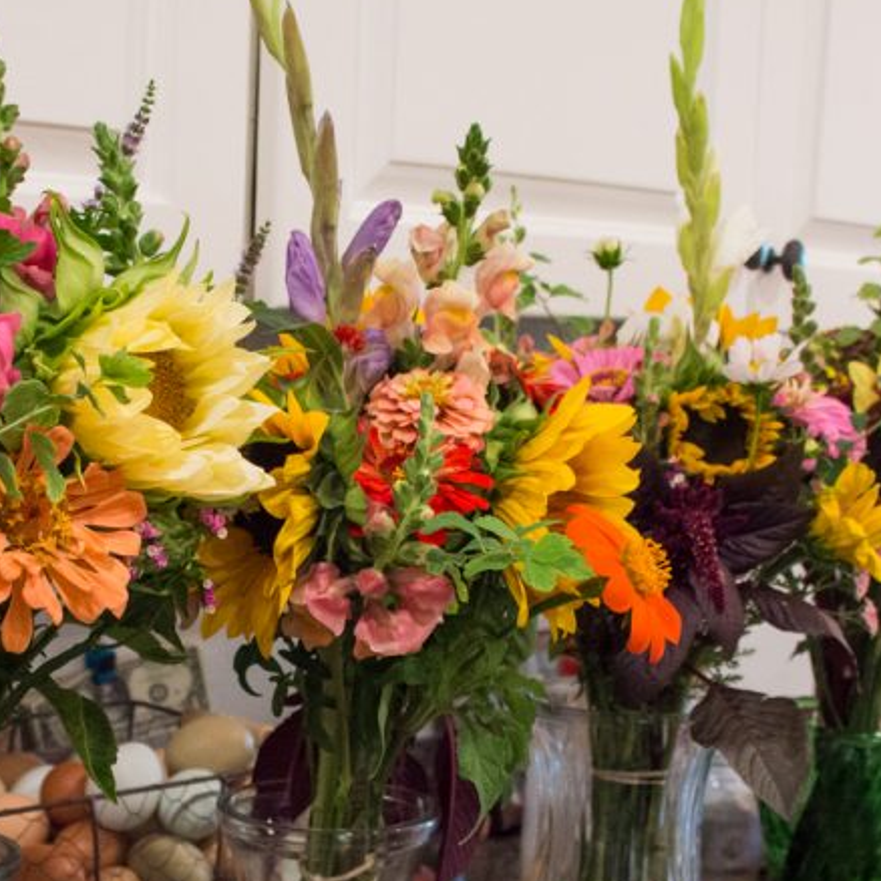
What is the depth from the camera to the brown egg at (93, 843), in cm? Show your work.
Edge pixels: (57, 832), (123, 862)
Actual size across the line of sight: about 4.3 cm
Size in pixels = sqrt((123 - 57)^2 + (862 - 832)^2) = 72 px
Focal length: about 1840 px
Distance from the camera = focal length * actual size / size in pixels = 1840 * 4.3 / 72 = 109.9 cm
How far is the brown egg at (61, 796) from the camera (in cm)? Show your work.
Edge pixels: (64, 760), (64, 825)
Actual size across the line of sight: about 3.9 cm
Size in pixels = 825 - 760 = 65 px
Distance from the camera = focal length * actual size / size in pixels = 1840 * 3.9 / 65 = 110.4 cm
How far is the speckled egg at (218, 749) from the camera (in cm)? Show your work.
Edge pixels: (164, 750), (257, 750)
Actual size across the line of sight: about 6.0 cm
Size in pixels = 257 - 164 = 93 px
Distance from the camera = focal length * actual size / size in pixels = 1840 * 6.0 / 93 = 118.7 cm
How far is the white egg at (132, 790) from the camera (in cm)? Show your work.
Edge pixels: (153, 747), (107, 829)
Actual size across the line of sight: about 5.7 cm
Size in pixels = sqrt((153 - 107)^2 + (829 - 747)^2) = 94 px
Distance from the camera = focal length * actual size / size in pixels = 1840 * 5.7 / 94 = 111.6 cm
